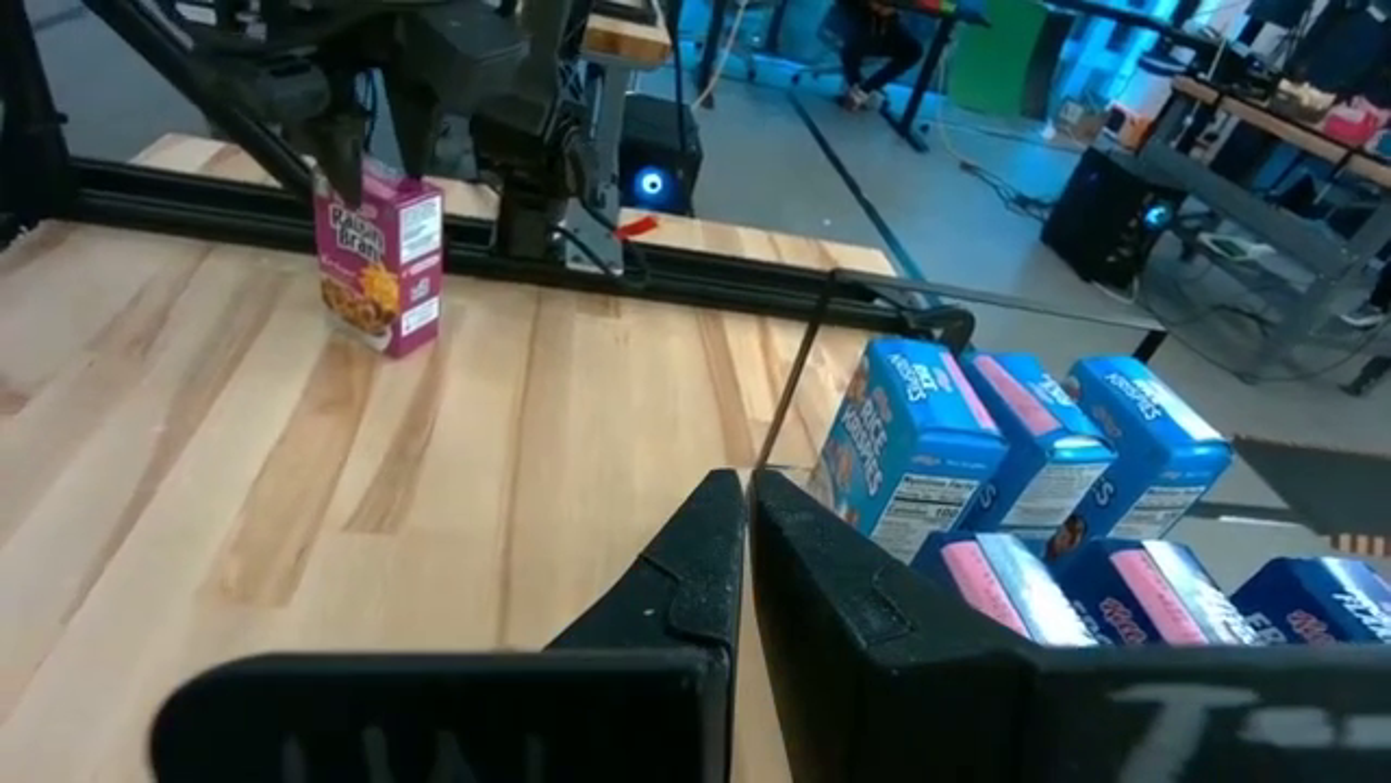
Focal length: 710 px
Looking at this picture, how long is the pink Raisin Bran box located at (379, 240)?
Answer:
4.9 inches
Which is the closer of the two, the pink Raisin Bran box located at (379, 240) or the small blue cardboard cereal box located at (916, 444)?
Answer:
The small blue cardboard cereal box
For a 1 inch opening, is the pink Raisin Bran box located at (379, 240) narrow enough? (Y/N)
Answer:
N
